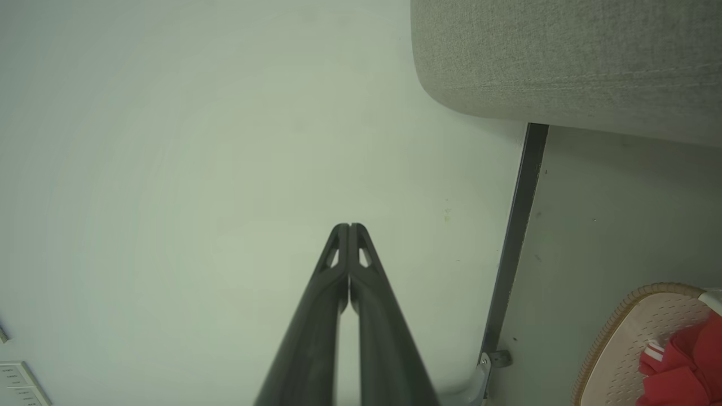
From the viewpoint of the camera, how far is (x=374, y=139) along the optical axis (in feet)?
1.829

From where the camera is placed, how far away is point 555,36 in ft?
0.532

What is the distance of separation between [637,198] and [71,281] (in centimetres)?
112.3

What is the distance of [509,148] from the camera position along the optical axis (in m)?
0.605

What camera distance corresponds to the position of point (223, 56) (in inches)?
18.19

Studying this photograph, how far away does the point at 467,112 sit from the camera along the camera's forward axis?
39.2 cm

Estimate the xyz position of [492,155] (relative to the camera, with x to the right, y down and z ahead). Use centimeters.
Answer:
(28.7, -15.0, 60.6)

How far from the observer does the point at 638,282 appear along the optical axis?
43.9cm

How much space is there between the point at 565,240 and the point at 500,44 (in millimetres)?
526

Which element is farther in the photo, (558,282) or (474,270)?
(474,270)

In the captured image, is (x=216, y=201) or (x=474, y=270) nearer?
(x=216, y=201)

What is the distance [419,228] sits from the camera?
661 mm

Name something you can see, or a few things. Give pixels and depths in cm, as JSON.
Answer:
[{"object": "seat", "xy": [564, 56], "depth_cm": 16.4}]

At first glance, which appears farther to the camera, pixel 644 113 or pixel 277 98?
pixel 277 98

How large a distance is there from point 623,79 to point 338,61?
448mm

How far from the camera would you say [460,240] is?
693 mm

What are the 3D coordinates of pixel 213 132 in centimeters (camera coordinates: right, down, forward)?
(-27.8, -17.0, 51.3)

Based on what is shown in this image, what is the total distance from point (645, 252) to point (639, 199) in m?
0.087
